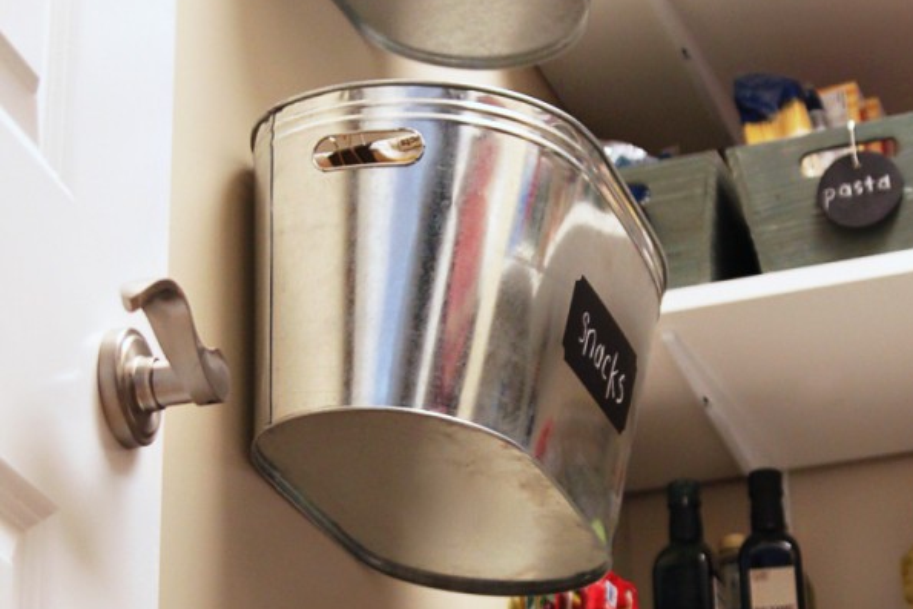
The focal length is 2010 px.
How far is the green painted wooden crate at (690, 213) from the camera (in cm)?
185.9
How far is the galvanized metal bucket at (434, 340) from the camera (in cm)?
127.7
